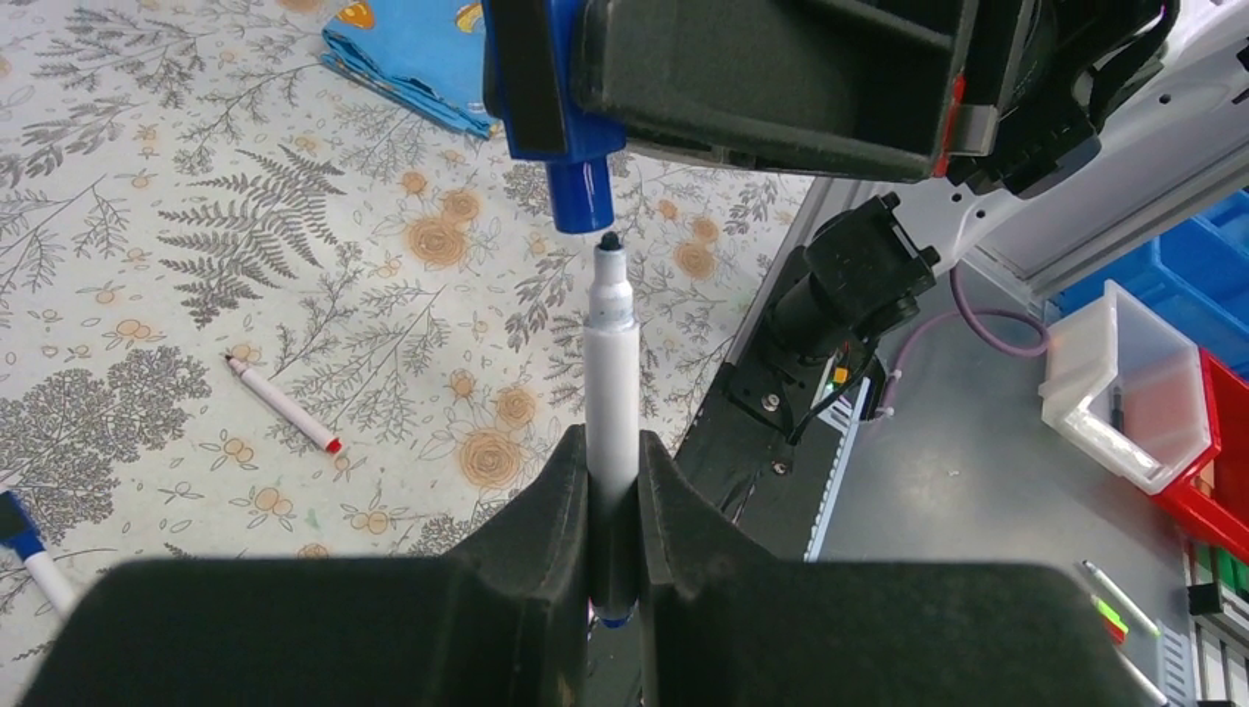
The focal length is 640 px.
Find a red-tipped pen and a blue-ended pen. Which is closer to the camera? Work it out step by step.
Red-tipped pen: pixel (283, 404), depth ≈ 37.2 cm
Blue-ended pen: pixel (30, 548), depth ≈ 29.8 cm
Depths: 29.8 < 37.2
Closer: blue-ended pen
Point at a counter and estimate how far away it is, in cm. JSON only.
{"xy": [146, 221], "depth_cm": 39.7}
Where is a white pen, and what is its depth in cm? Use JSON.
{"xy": [613, 386], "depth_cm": 10.1}
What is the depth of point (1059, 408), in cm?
61.0
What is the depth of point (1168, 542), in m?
0.623
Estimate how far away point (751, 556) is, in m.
0.078
